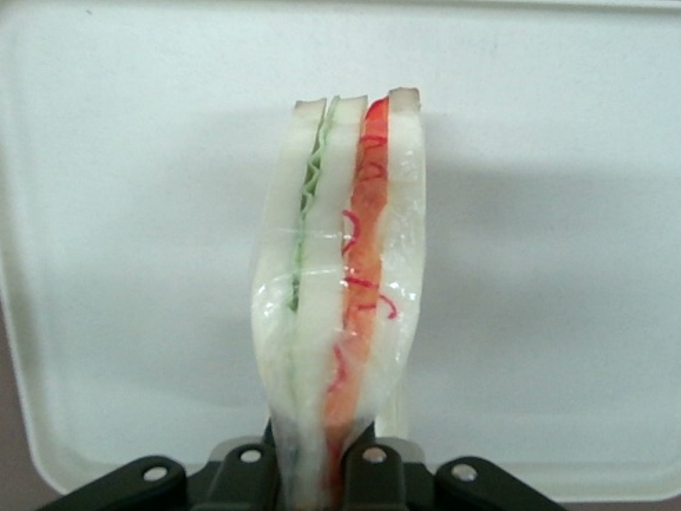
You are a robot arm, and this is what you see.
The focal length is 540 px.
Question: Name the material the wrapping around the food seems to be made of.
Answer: Clear plastic film

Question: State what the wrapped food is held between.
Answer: The black gripper fingers

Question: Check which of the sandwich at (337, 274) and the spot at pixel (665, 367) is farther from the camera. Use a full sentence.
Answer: Between the sandwich at (337, 274) and the spot at pixel (665, 367), the more distant from the lens is the spot at pixel (665, 367).

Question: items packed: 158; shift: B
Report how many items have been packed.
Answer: 158 items have been packed.

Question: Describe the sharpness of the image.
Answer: Slightly soft and grainy

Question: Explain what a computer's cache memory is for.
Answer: Cache memory keeps frequently used data close to the processor so it can be reached quickly.

